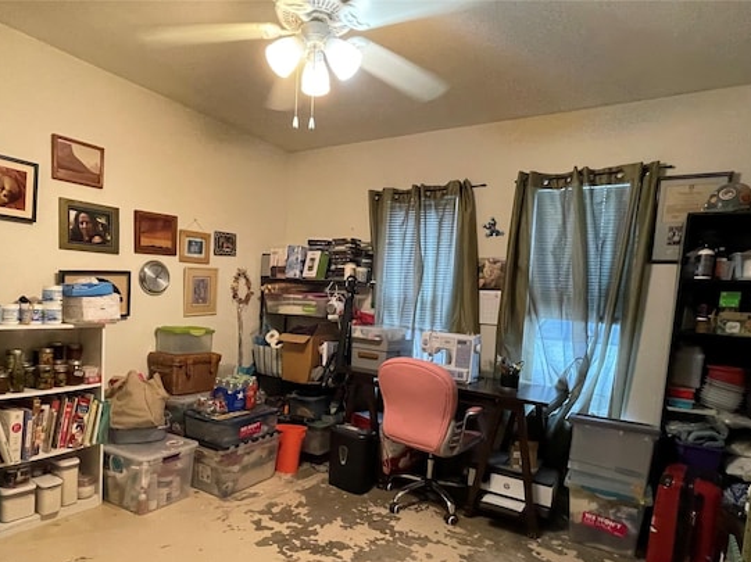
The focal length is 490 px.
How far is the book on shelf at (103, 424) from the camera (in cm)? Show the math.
Endpoints: (105, 400), (101, 444)
Real size ≈ 24.4 cm
Size in the image = sqrt((105 - 101)^2 + (444 - 400)^2) = 44 px
Depth = focal length * real size / size in the image = 490 * 24.4 / 44 = 271.7 cm
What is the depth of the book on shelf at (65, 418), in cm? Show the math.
Endpoints: (68, 396), (61, 447)
Real size ≈ 27.2 cm
Size in the image = sqrt((68 - 61)^2 + (447 - 396)^2) = 51 px
Depth = focal length * real size / size in the image = 490 * 27.2 / 51 = 261.3 cm
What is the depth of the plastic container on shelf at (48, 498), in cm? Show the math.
Endpoints: (48, 474), (48, 517)
Real size ≈ 22.6 cm
Size in the image = 517 - 474 = 43 px
Depth = focal length * real size / size in the image = 490 * 22.6 / 43 = 257.5 cm
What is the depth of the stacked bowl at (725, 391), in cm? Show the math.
Endpoints: (722, 364), (722, 411)
Real size ≈ 23.9 cm
Size in the image = 411 - 364 = 47 px
Depth = focal length * real size / size in the image = 490 * 23.9 / 47 = 249.2 cm
